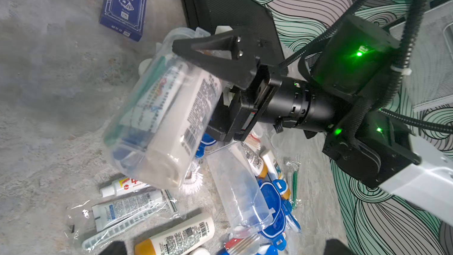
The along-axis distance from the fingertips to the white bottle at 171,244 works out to 12.3 centimetres.
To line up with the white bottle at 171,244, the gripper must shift left.
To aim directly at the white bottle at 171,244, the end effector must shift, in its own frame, down.
